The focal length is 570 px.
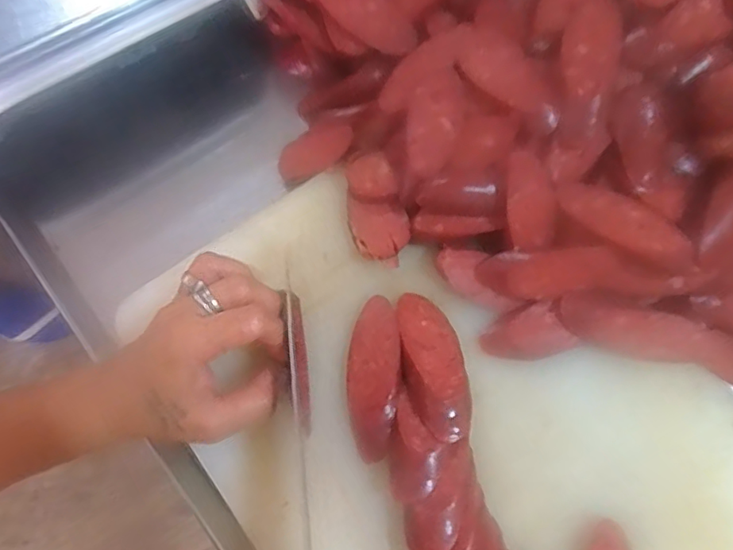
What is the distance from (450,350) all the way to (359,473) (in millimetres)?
94

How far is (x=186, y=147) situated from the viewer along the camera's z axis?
21.55 inches

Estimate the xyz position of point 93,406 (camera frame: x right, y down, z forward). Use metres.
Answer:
(-0.152, 0.073, 0.322)

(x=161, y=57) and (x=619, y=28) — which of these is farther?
(x=161, y=57)

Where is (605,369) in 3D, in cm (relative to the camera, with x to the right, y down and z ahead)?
(15.6, 6.2, 36.6)

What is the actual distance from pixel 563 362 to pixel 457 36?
239 millimetres

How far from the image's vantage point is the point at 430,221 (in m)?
0.393

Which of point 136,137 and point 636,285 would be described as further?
point 136,137

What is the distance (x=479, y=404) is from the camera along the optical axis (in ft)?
1.209

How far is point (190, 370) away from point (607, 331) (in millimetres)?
260

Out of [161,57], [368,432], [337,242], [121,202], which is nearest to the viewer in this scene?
[368,432]

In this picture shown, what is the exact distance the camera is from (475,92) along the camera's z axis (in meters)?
0.388

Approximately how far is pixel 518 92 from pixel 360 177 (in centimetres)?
12.3

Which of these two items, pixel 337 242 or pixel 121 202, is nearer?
pixel 337 242

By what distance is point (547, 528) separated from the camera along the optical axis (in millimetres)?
337

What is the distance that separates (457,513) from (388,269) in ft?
0.550

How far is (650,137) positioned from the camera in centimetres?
36.1

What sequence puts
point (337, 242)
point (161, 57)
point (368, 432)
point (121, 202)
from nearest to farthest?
point (368, 432) → point (337, 242) → point (161, 57) → point (121, 202)

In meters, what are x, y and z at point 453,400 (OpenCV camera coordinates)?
(0.052, 0.074, 0.332)

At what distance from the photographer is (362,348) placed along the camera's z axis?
367 mm

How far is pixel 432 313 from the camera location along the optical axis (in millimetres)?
381

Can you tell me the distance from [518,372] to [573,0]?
0.823 ft

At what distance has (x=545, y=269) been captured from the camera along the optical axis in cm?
36.9
